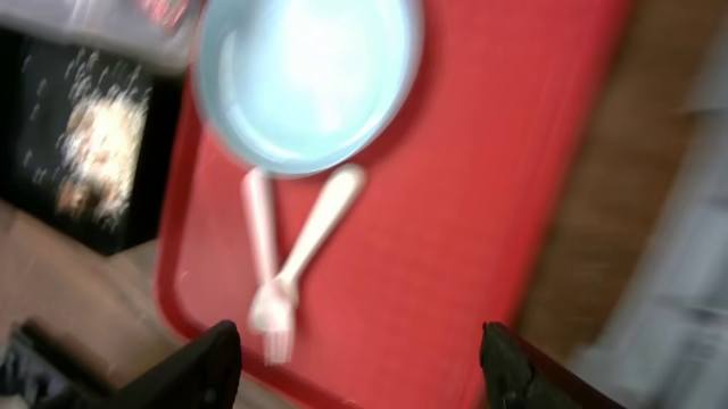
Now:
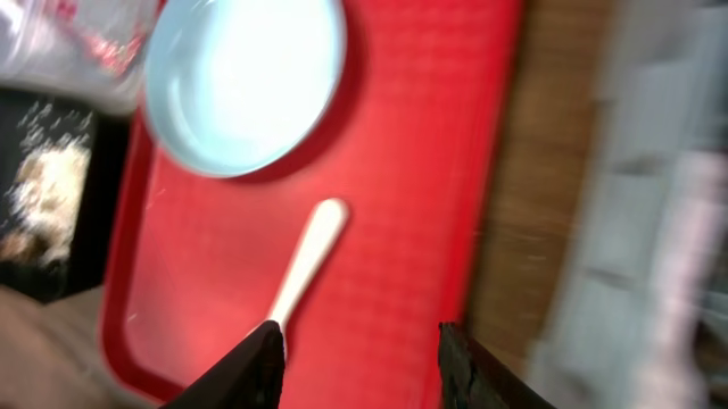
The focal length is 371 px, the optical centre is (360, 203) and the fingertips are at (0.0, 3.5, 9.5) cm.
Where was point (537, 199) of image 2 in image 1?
[613, 208]
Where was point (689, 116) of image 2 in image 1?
out of view
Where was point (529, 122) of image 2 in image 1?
[617, 125]
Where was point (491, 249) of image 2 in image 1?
[553, 253]
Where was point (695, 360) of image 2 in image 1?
out of view
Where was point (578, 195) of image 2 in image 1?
[660, 209]
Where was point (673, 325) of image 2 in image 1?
out of view
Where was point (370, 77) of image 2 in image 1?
[441, 79]
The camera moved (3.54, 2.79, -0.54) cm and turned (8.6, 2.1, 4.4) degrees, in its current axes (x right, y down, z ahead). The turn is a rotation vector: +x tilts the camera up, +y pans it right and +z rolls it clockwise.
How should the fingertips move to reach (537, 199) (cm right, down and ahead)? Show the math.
In image 1: (613, 208)
Lens distortion: small
Without the rotation = (613, 208) rotated by (-8.6, -2.1, -4.4) degrees = (598, 245)
Shift in x = 598 - 537 = 61 px
Pixels from centre = 598 - 360 = 238 px
Depth = (focal length * move right - pixels from centre * move ahead) / shift = (371 * 3.54 - 238 * (-0.54)) / 61 = (1313.34 - (-128.52)) / 61 = 1441.86 / 61 = 23.6 cm
Right of the camera = (x - centre x) * depth / focal length = (537 - 360) * 23.6 / 371 = 11.3 cm
Down from the camera = (y - centre y) * depth / focal length = (199 - 203) * 23.6 / 371 = -0.3 cm
From the fingertips = (right, down, depth) - fingertips = (11.3, -0.3, 23.6) - (0.0, 3.5, 9.5) = (11.3, -3.8, 14.1) cm
If I closed now, would that point be between the fingertips? no
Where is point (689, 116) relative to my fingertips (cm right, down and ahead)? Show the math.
In image 1: out of view, so can't triangulate
Estimated depth: about 21.1 cm
Right of the camera: about 19.0 cm
Down from the camera: about -5.0 cm
From the fingertips = (right, down, depth) - fingertips = (19.0, -5.0, 21.1) - (0.0, 3.5, 9.5) = (19.0, -8.5, 11.6) cm
If I closed now, would that point be between the fingertips? no
